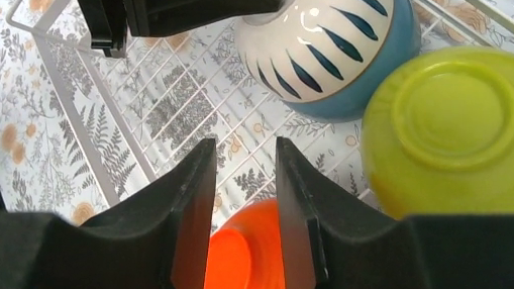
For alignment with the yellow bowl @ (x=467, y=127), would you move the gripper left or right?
Right

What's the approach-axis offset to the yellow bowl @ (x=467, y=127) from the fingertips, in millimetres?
19 mm

